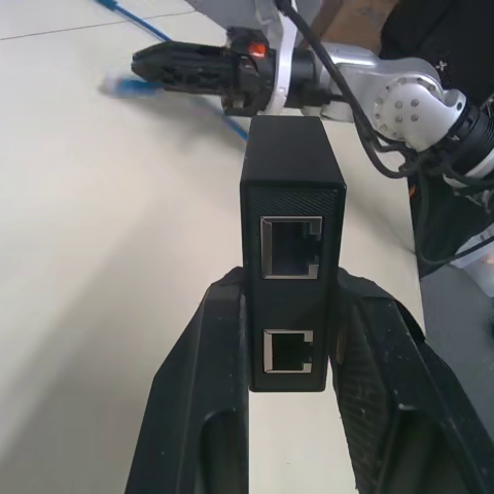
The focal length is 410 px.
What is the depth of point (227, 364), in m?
0.064
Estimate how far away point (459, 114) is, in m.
0.326
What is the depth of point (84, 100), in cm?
33.4
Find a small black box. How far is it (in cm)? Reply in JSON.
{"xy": [291, 180], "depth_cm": 7.6}
